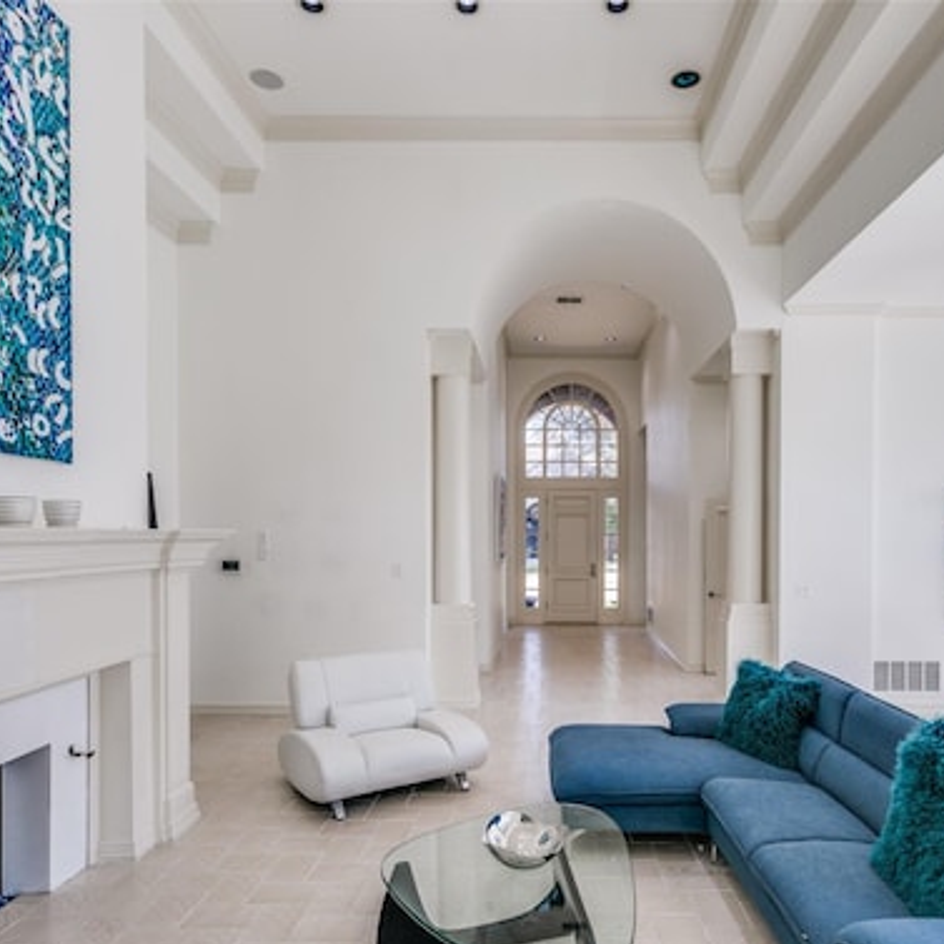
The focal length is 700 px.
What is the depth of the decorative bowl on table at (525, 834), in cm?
258.2
